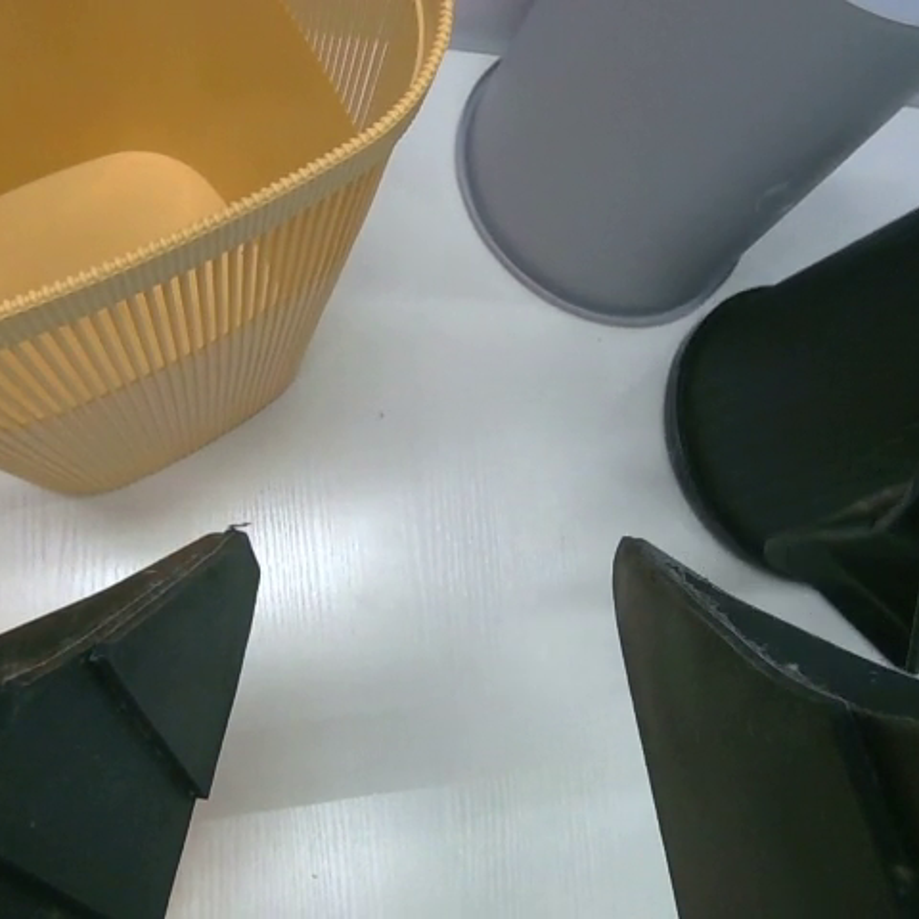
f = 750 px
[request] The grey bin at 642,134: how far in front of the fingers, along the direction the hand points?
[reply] About 31.6 cm, forward only.
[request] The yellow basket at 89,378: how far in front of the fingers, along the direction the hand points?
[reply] About 9.3 cm, forward only.
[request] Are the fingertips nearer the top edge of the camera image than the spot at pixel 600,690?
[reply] Yes.
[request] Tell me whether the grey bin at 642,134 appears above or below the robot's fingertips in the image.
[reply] The grey bin at 642,134 appears above the robot's fingertips in the image.
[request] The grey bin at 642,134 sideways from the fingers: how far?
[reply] 10.4 cm to the right, roughly.
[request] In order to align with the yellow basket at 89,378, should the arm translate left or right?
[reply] Pretty sure it's left.
